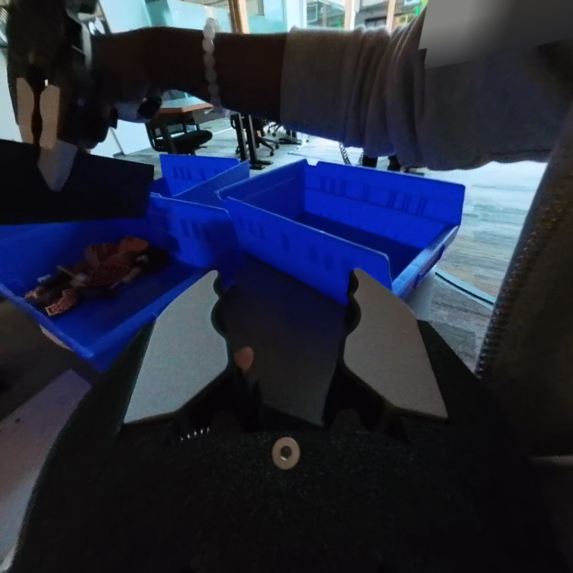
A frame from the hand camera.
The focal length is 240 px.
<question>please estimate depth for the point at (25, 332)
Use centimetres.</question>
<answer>31.4</answer>
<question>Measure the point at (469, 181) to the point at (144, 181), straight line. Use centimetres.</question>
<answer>287.6</answer>
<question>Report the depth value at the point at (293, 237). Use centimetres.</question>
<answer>29.0</answer>
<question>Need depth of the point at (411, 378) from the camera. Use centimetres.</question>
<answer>6.8</answer>
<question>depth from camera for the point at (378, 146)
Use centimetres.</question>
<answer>25.5</answer>
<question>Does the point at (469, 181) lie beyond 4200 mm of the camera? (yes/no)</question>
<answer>No.</answer>
